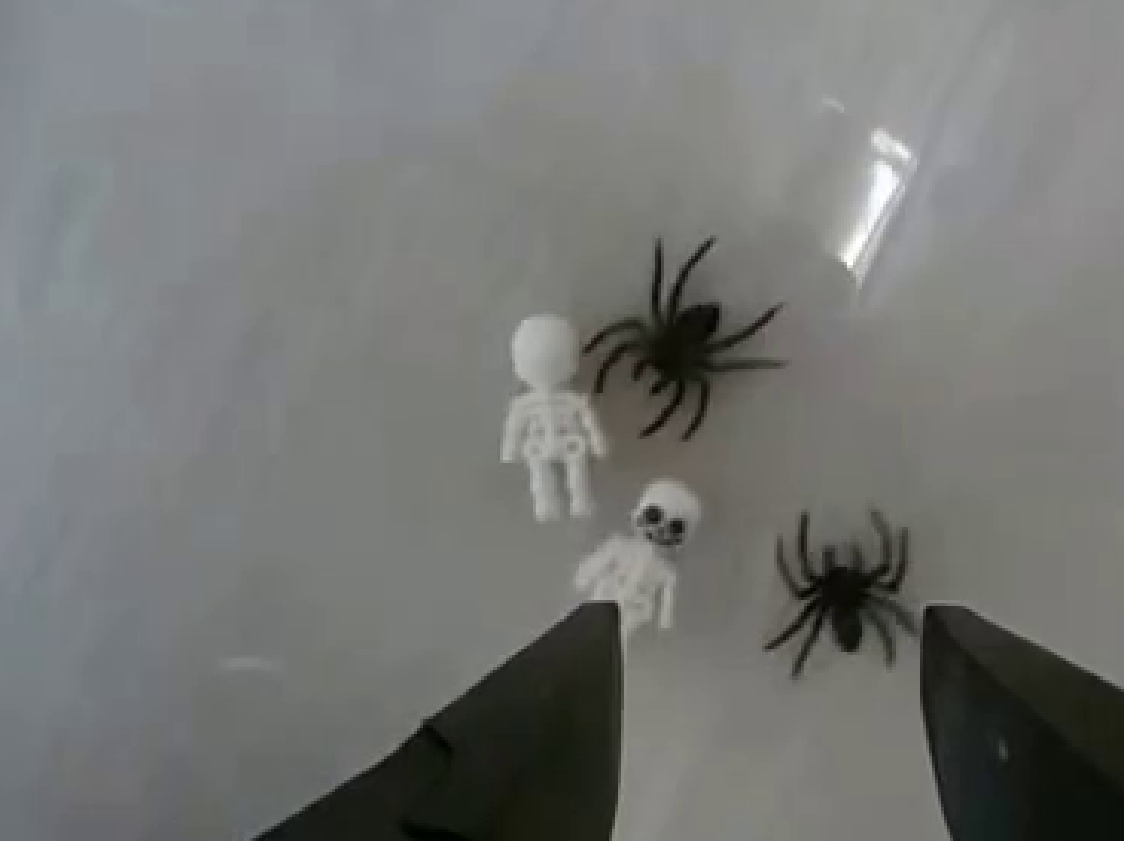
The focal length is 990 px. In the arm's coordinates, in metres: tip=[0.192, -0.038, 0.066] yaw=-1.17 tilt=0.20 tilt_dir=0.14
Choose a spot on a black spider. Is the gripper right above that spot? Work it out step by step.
Black spider: pixel (671, 342)
Spot straight below the gripper: (721, 517)
Error right in the picture ≈ -0.009 m
Error up in the picture ≈ 0.032 m
Picture right, in the arm's axes = (cos(yaw), sin(yaw)) = (cos(-1.17), sin(-1.17)) = (0.390, -0.921)
Picture up, in the arm's axes = (-sin(yaw), cos(yaw)) = (0.921, 0.390)
Move = error right × picture right + error up × picture up = -0.009 × (0.390, -0.921) + 0.032 × (0.921, 0.390) = (0.026, 0.021) m
New position = tip + move = (0.192, -0.038) + (0.026, 0.021) = (0.218, -0.017) m
Length of the move = √(0.026² + 0.021²) = 0.033 m
Lined up (within 0.02 m)? 0.033 ≥ 0.02, so no
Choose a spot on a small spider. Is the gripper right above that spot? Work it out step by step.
Small spider: pixel (848, 589)
Spot straight below the gripper: (721, 517)
Error right in the picture ≈ 0.023 m
Error up in the picture ≈ -0.014 m
Picture right, in the arm's axes = (cos(yaw), sin(yaw)) = (cos(-1.17), sin(-1.17)) = (0.390, -0.921)
Picture up, in the arm's axes = (-sin(yaw), cos(yaw)) = (0.921, 0.390)
Move = error right × picture right + error up × picture up = 0.023 × (0.390, -0.921) + (-0.014) × (0.921, 0.390) = (-0.004, -0.027) m
New position = tip + move = (0.192, -0.038) + (-0.004, -0.027) = (0.188, -0.065) m
Length of the move = √((-0.004)² + (-0.027)²) = 0.027 m
Lined up (within 0.02 m)? 0.027 ≥ 0.02, so no
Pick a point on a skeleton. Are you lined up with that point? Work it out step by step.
Skeleton: pixel (549, 434)
Spot straight below the gripper: (721, 517)
Error right in the picture ≈ -0.030 m
Error up in the picture ≈ 0.016 m
Picture right, in the arm's axes = (cos(yaw), sin(yaw)) = (cos(-1.17), sin(-1.17)) = (0.390, -0.921)
Picture up, in the arm's axes = (-sin(yaw), cos(yaw)) = (0.921, 0.390)
Move = error right × picture right + error up × picture up = -0.030 × (0.390, -0.921) + 0.016 × (0.921, 0.390) = (0.003, 0.034) m
New position = tip + move = (0.192, -0.038) + (0.003, 0.034) = (0.195, -0.004) m
Length of the move = √(0.003² + 0.034²) = 0.034 m
Lined up (within 0.02 m)? 0.034 ≥ 0.02, so no
